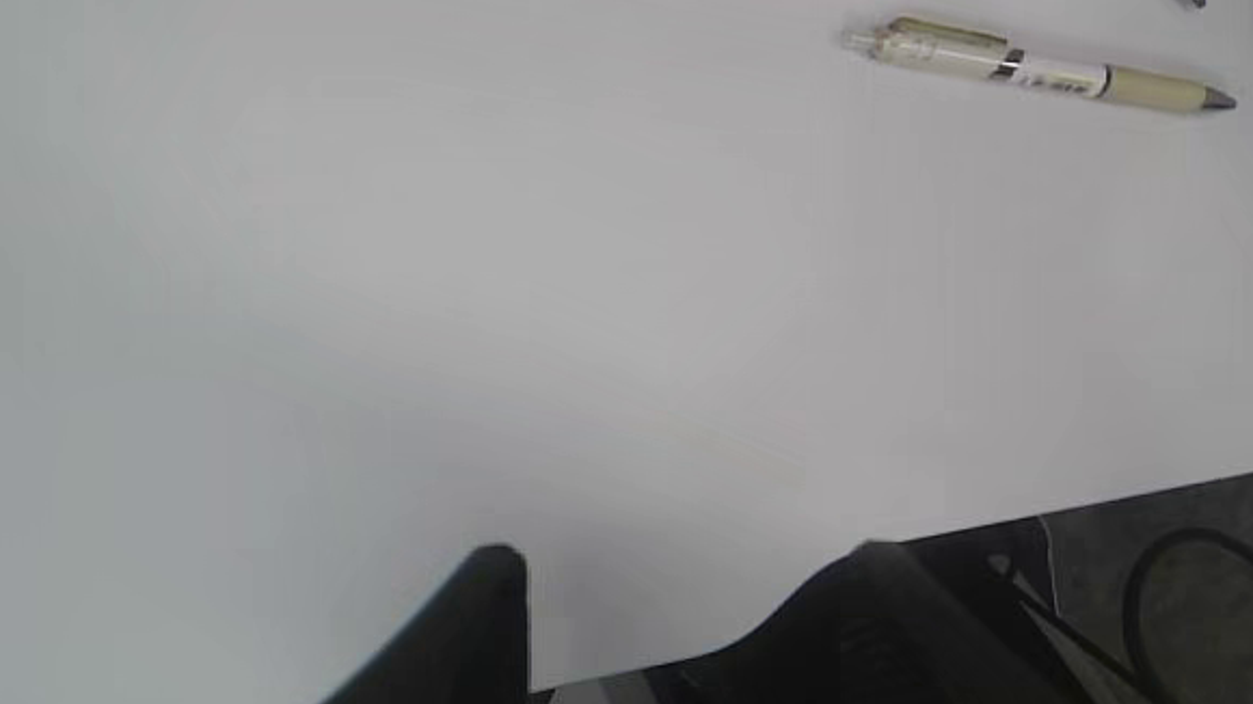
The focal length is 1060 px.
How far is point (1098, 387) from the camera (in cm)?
38.4
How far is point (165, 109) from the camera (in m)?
0.320
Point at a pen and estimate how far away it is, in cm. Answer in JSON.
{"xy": [910, 42], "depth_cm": 35.5}
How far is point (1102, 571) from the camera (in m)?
1.226
